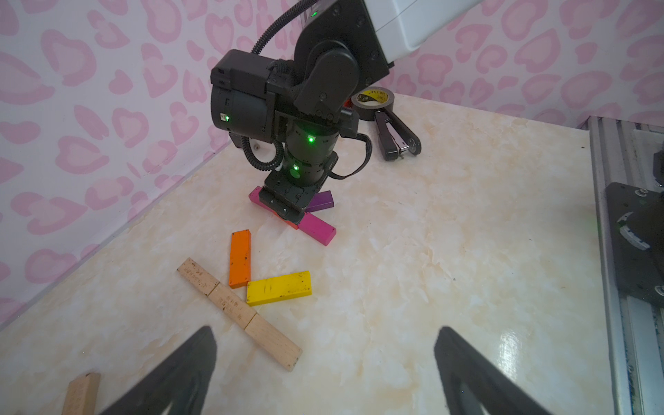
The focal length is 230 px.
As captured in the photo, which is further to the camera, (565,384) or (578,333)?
(578,333)

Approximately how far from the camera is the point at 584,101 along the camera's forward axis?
1.639ft

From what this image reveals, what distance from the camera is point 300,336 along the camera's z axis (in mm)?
302

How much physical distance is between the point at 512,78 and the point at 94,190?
0.89 m

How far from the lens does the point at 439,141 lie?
0.51m

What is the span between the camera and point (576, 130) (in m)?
0.48

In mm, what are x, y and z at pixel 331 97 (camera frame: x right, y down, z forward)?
(4, -73, 166)

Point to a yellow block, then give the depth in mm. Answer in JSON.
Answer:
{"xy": [278, 287], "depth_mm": 328}

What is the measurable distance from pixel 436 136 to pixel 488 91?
211 mm

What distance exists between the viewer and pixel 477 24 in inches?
20.26

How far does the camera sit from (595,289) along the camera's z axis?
0.992 feet

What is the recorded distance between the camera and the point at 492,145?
48.2 cm

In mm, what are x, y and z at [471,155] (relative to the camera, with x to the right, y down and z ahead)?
(298, -97, 471)

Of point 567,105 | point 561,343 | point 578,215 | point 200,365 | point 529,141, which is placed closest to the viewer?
point 200,365

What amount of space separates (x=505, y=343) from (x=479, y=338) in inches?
1.09

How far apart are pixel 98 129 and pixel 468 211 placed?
25.12 inches

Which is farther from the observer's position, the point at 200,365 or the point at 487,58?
the point at 487,58

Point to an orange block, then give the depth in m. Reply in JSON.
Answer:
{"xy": [240, 258], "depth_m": 0.363}

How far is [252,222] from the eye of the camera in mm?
421
